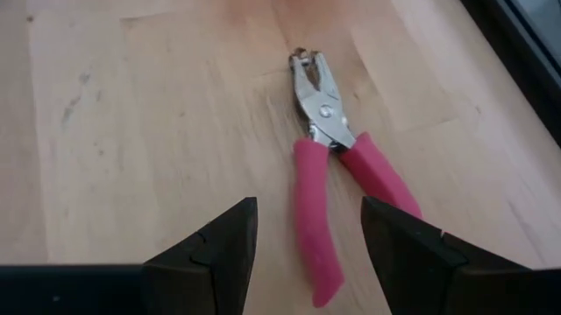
The gripper-frame move from the fingertips to the pink-handled pliers is 0.4 inches to the right, 1.3 inches up and 2.7 inches forward.
